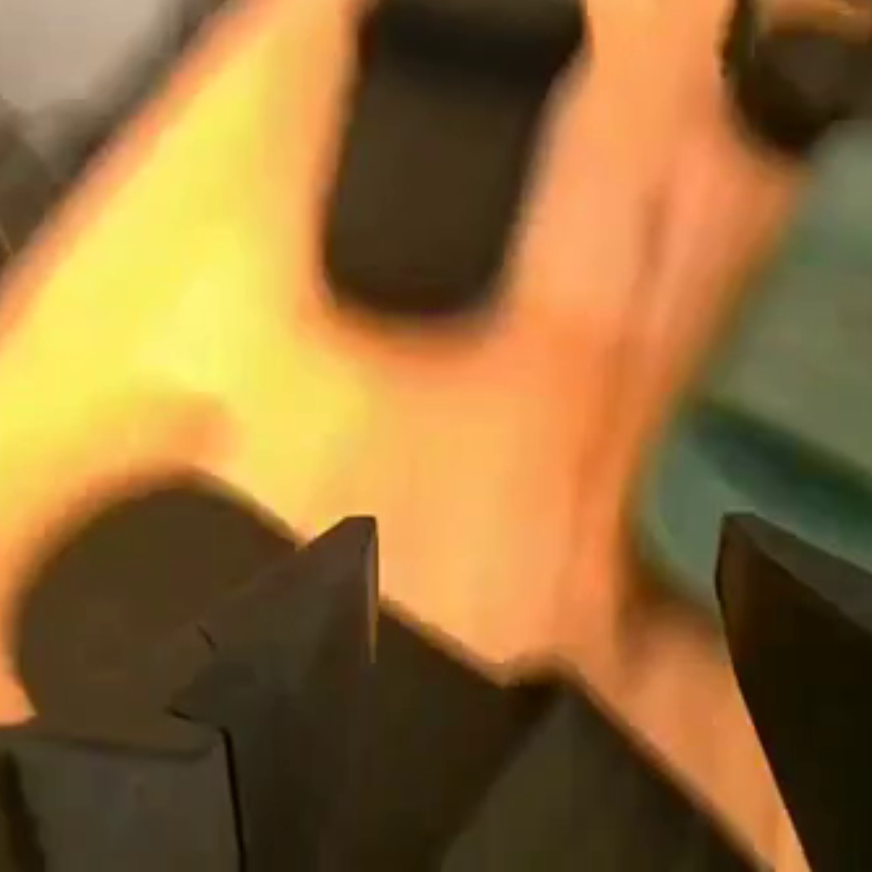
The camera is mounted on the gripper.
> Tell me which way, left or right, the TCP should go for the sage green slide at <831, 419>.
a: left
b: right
b: right
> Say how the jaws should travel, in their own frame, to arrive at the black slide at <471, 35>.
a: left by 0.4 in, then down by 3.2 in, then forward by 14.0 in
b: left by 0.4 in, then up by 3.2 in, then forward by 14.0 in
b: left by 0.4 in, then up by 3.2 in, then forward by 14.0 in
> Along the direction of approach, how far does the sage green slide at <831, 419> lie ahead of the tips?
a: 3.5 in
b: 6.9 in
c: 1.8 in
b: 6.9 in
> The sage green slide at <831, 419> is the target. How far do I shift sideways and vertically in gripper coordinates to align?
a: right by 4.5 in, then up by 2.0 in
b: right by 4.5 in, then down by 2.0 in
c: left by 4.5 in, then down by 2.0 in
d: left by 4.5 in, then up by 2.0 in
b: right by 4.5 in, then down by 2.0 in
